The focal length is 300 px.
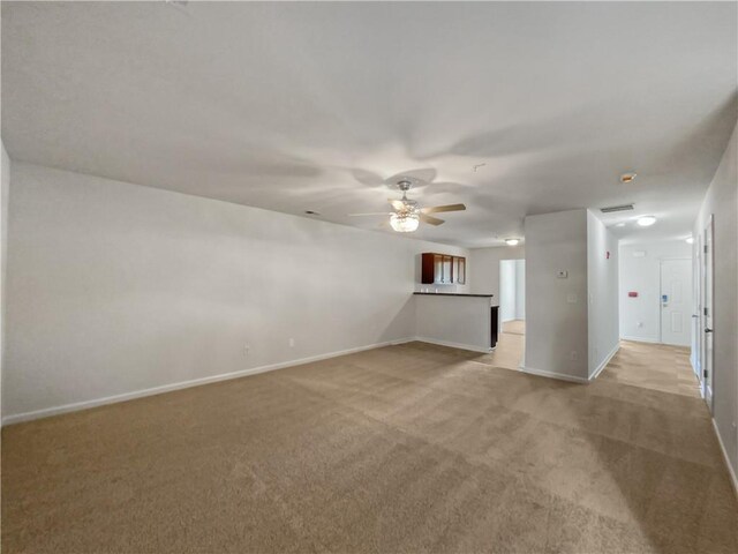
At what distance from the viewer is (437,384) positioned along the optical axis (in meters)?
4.17

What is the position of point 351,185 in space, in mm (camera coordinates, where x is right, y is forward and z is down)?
(-206, 3480, -1056)

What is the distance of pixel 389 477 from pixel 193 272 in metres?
3.49

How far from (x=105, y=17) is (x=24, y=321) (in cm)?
325

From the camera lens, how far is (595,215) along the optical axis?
4.65m

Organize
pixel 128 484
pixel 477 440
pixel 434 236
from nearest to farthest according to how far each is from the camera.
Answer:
pixel 128 484 → pixel 477 440 → pixel 434 236

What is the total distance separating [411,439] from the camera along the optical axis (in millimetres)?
2723

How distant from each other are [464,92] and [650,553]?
2704 mm

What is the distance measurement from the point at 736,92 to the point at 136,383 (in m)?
5.77

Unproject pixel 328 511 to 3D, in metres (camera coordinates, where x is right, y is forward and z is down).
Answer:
(-0.25, 1.86, 1.44)

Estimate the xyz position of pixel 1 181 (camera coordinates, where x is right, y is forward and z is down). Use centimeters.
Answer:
(-318, 262, -82)

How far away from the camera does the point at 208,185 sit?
3.62 meters

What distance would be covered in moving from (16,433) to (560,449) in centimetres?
486

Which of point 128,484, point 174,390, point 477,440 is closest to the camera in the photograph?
point 128,484

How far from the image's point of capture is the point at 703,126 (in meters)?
2.12

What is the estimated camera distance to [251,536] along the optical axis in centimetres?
168

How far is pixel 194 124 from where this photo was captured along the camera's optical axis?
87.7 inches

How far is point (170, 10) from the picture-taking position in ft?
4.25

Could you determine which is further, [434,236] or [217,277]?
[434,236]

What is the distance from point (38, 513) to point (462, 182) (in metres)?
4.20

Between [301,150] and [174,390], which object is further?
[174,390]

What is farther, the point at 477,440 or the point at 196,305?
the point at 196,305

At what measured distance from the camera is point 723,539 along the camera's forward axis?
168 cm
